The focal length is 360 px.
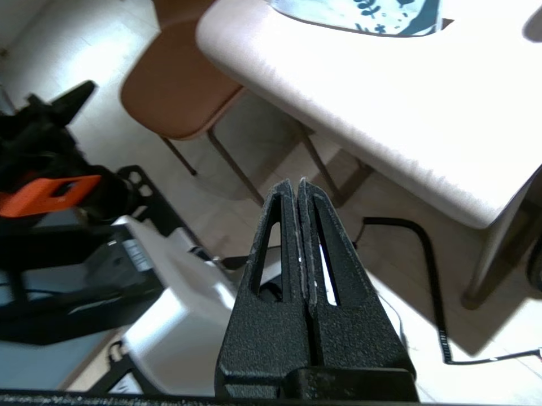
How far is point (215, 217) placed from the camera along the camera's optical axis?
137.4cm

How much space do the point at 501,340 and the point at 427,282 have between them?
0.664ft

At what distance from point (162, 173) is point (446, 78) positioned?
4.622ft

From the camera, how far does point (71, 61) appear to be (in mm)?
2244

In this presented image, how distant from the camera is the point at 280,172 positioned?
4.338ft

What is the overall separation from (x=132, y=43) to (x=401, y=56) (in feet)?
6.653

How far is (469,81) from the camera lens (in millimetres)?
331

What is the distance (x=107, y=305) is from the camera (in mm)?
285

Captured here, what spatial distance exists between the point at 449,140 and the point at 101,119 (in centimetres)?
199.7

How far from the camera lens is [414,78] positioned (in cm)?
35.4

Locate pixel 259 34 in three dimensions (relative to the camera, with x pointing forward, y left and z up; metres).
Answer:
(0.465, 0.015, 0.216)

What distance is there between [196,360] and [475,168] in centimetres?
30.6

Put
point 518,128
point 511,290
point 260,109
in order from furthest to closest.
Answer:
point 260,109 → point 511,290 → point 518,128

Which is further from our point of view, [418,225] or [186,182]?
[186,182]

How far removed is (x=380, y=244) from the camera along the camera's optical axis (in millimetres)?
1060

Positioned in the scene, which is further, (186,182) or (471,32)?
(186,182)

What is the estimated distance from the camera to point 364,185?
1150 mm

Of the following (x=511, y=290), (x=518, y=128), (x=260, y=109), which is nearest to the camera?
(x=518, y=128)

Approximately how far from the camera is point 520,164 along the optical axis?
11.32 inches

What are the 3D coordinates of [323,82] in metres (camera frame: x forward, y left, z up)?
(0.397, -0.057, 0.131)

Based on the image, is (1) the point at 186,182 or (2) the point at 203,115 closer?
(2) the point at 203,115

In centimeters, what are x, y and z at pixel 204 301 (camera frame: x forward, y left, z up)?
(35.4, 6.5, -9.6)

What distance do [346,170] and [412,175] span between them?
2.855ft
